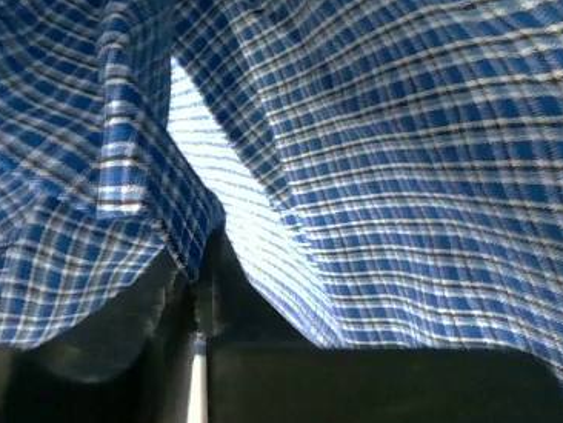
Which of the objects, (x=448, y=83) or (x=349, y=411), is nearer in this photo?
(x=349, y=411)

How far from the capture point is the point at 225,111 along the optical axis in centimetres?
17.1

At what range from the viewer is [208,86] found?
16.9 cm

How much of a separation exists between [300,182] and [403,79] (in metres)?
0.058

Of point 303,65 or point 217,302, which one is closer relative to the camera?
point 217,302

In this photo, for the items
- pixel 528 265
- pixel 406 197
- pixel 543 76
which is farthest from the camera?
pixel 406 197

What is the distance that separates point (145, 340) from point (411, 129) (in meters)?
0.069

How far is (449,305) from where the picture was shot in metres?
0.142

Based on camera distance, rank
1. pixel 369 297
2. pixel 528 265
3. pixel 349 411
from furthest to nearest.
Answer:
1. pixel 369 297
2. pixel 528 265
3. pixel 349 411

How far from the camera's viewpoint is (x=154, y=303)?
0.095 metres

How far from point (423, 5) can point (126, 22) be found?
60 millimetres

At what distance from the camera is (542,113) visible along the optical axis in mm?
90

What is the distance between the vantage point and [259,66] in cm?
16.1

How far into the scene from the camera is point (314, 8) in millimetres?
127

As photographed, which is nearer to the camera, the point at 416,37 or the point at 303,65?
the point at 416,37

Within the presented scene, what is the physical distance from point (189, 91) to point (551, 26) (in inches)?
4.42

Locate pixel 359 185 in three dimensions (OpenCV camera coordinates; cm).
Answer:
(1.9, -0.7, 15.0)

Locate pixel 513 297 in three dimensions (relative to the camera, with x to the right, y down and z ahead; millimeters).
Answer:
(45, 16, 123)

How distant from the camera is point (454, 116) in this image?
0.109 m

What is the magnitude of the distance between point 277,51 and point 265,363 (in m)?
0.126

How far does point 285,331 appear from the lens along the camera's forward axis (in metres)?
0.087

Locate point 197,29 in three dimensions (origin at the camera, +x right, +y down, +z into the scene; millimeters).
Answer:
(-23, -50, 162)
